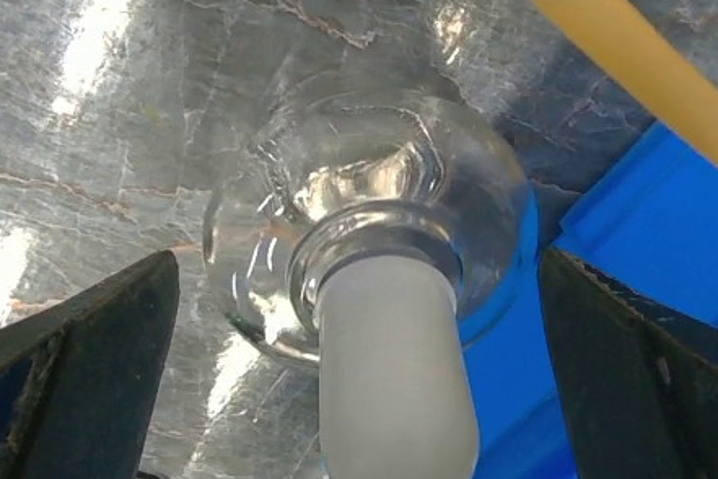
Input: To look directly at the blue divided bin at (668, 225), should a person facing the camera head-on turn right or left?
A. right
B. left
Output: B. left
Input: Starting from the middle of the photo, should the arm slide left or right to touch the blue divided bin at (668, 225)?
A. left
B. right
Output: B. right
